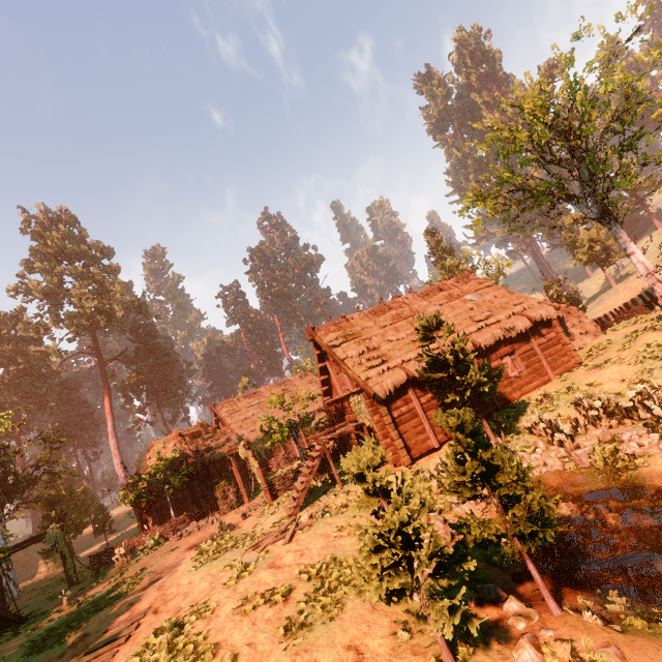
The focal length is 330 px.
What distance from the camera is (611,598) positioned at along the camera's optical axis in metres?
5.98

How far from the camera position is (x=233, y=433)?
28500 mm

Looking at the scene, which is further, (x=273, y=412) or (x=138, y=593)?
(x=273, y=412)

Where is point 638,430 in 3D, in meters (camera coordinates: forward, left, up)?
(10.80, -10.04, -3.26)

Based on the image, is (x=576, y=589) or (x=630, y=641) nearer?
(x=630, y=641)

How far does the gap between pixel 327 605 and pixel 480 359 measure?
42.4 feet

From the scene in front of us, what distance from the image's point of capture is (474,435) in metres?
6.37

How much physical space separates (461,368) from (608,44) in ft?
67.1

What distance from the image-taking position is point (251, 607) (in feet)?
27.7

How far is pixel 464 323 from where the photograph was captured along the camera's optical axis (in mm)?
18219

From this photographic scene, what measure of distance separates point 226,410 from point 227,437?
5.67m

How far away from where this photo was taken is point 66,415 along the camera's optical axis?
60.6 meters

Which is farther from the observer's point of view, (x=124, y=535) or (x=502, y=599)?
(x=124, y=535)

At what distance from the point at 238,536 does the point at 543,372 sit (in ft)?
55.7

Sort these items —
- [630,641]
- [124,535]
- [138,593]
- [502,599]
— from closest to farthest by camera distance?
[630,641] → [502,599] → [138,593] → [124,535]

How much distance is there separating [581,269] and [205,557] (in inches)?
3553

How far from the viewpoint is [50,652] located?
10.7 meters

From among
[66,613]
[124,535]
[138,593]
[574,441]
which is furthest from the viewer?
[124,535]

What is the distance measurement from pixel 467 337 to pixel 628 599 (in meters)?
11.8

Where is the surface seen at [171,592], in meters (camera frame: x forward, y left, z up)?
(11.64, 5.62, -9.19)

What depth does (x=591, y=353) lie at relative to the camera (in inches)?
713

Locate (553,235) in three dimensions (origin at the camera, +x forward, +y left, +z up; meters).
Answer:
(68.25, -45.96, 19.73)

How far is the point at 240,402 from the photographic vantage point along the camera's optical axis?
1356 inches
